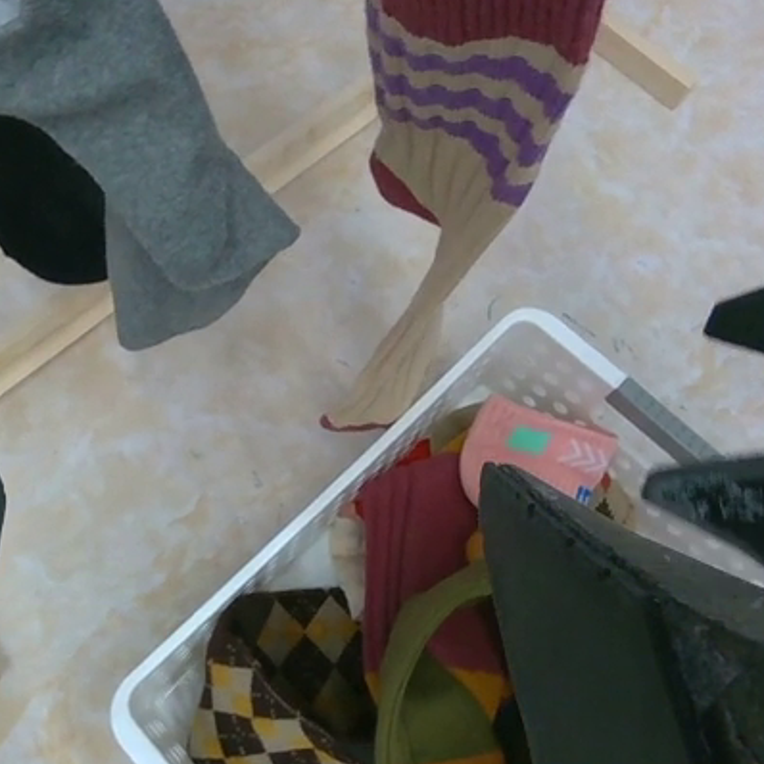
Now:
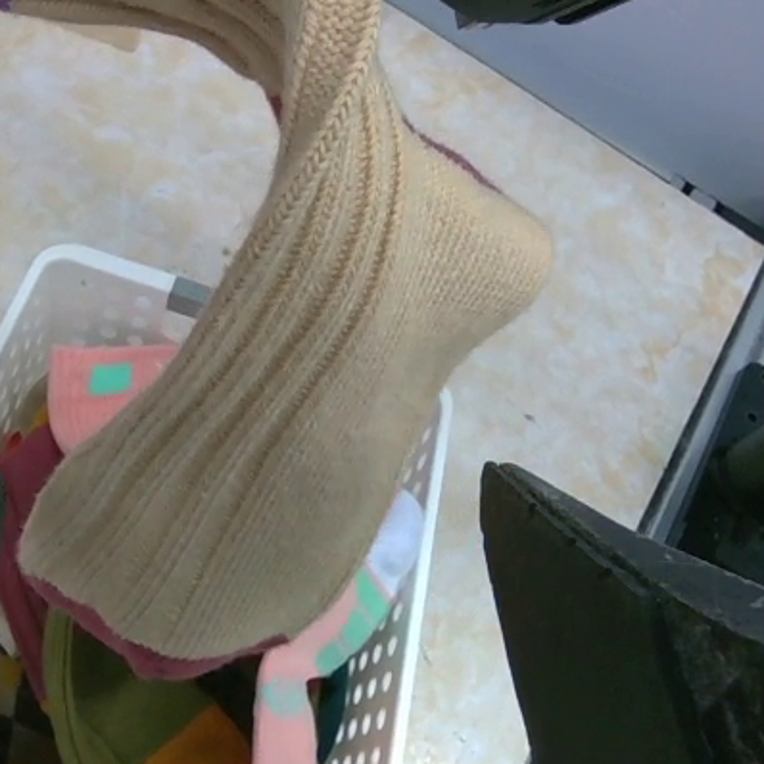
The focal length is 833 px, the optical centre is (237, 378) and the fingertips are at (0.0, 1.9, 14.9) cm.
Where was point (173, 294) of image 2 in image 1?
[618, 392]
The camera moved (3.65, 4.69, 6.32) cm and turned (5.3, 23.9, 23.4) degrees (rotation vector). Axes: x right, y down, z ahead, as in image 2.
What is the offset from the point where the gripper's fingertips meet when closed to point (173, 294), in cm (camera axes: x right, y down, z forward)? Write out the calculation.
Same point in image 1: (618, 392)
Lens distortion: small
With the camera's turn undone = (618, 392) rotated by (-5.3, -23.9, -23.4) degrees = (247, 391)
Parallax in y = 391 - 294 = 97 px
Pixels from centre = 391 - 378 = 13 px
Depth = (focal length * move down - pixels from centre * move ahead) / parallax = (833 * 4.69 - 13 * 6.32) / 97 = (3906.77 - 82.16) / 97 = 3824.61 / 97 = 39.4 cm
Right of the camera = (x - centre x) * depth / focal length = (173 - 237) * 39.4 / 833 = -3.0 cm
Down from the camera = (y - centre y) * depth / focal length = (294 - 378) * 39.4 / 833 = -4.0 cm
Offset = (right, down, depth) - fingertips = (-3.0, -4.0, 39.4) - (0.0, 1.9, 14.9) = (-3.0, -5.9, 24.5) cm
Is that point where the fingertips would close? no
